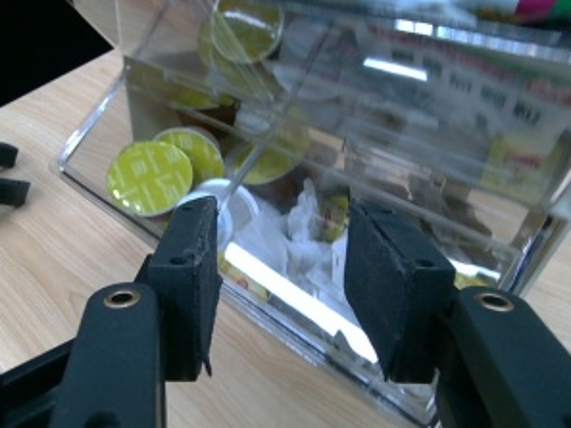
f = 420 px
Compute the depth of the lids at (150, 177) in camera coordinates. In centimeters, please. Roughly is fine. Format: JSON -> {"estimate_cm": 25}
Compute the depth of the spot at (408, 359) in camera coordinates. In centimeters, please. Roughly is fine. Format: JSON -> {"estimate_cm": 8}
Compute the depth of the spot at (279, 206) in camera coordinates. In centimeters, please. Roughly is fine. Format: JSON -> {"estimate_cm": 24}
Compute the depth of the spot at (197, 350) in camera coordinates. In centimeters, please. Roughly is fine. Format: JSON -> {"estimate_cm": 8}
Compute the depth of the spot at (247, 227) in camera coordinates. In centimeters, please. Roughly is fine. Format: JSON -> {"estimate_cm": 23}
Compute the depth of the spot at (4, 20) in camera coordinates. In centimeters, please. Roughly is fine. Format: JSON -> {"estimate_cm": 92}
